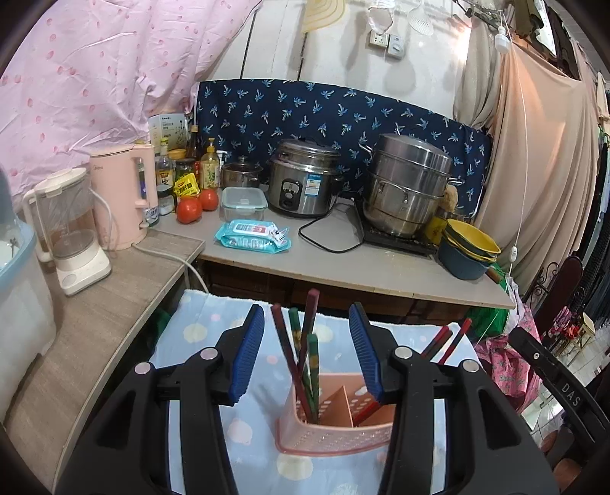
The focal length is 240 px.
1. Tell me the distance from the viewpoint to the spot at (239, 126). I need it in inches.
about 37.7 inches
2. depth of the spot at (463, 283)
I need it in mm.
about 658 millimeters
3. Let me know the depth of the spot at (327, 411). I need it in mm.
about 244 millimeters
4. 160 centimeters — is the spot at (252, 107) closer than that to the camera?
yes
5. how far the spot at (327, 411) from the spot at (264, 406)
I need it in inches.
about 4.0 inches
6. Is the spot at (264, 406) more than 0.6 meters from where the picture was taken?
no
